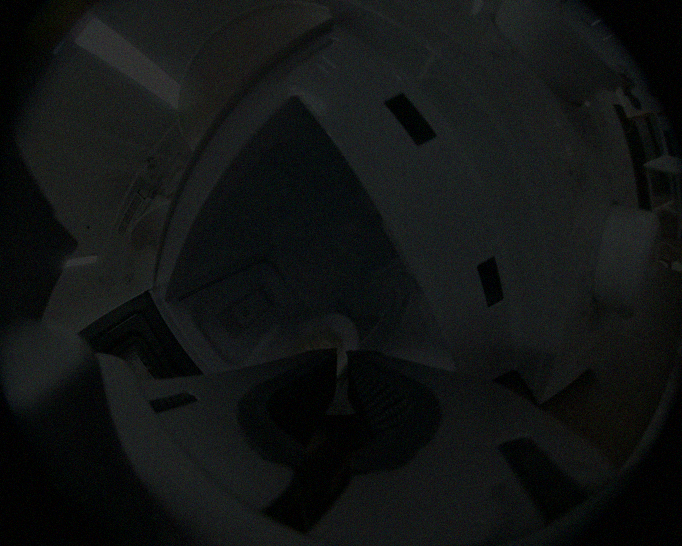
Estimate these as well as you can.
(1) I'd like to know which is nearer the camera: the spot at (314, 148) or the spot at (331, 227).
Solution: the spot at (314, 148)
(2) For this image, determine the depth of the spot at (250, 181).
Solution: 9.3 centimeters
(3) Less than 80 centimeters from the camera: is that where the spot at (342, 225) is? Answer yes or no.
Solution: yes
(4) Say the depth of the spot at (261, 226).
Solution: 19.9 centimeters
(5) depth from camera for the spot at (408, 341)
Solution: 12.2 centimeters
